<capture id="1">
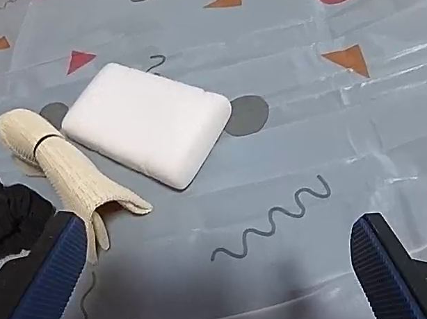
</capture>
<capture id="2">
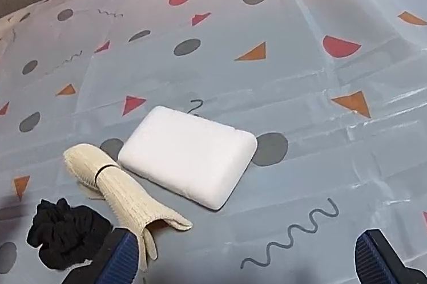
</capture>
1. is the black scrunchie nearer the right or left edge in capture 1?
left
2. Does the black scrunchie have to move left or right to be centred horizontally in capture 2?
right
